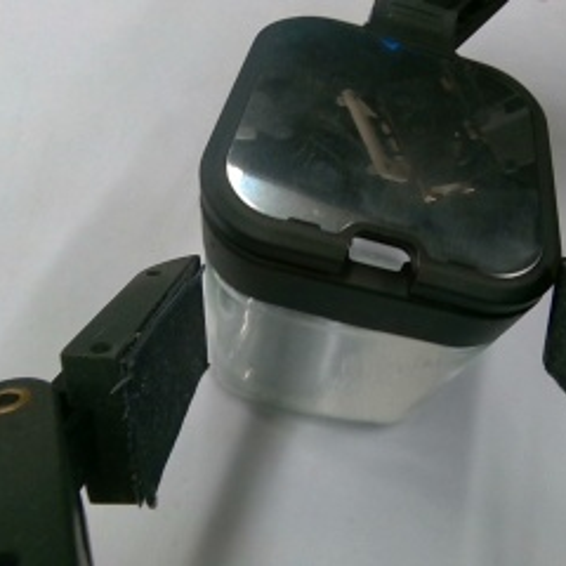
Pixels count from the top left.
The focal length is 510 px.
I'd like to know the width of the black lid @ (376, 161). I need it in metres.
0.070 m
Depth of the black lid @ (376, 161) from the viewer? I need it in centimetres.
11.0 cm
